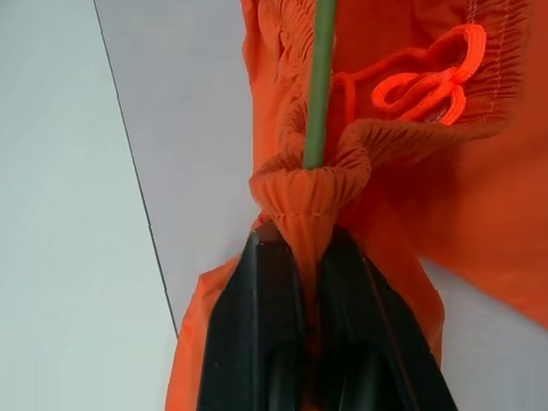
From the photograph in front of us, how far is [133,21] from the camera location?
0.41 meters

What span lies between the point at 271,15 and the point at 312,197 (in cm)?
9.5

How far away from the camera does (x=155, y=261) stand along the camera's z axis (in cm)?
32.4

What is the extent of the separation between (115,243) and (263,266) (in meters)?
0.32

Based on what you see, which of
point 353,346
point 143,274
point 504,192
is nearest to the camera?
point 353,346

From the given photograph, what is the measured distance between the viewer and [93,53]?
0.44 meters

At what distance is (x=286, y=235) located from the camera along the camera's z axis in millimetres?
72

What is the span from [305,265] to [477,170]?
0.503 ft

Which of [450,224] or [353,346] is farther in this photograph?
[450,224]

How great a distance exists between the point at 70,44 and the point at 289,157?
493 mm

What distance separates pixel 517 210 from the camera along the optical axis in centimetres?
19.0

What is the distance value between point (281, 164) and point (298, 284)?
2.3 centimetres

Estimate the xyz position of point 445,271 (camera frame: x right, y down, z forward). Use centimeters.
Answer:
(8.7, 3.3, 20.5)

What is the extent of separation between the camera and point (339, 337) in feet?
0.21

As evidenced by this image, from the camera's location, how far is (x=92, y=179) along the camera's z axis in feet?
1.28

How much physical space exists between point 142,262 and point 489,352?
253 mm

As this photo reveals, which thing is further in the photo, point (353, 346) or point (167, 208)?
point (167, 208)

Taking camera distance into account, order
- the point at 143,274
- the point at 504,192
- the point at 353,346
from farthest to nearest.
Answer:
the point at 143,274 → the point at 504,192 → the point at 353,346

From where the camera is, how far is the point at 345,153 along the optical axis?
0.08m

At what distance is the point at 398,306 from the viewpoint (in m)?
0.07

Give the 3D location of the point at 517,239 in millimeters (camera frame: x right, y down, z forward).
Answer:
(114, 16, 190)

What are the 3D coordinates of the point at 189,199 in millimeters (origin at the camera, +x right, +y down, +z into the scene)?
(-68, -5, 325)
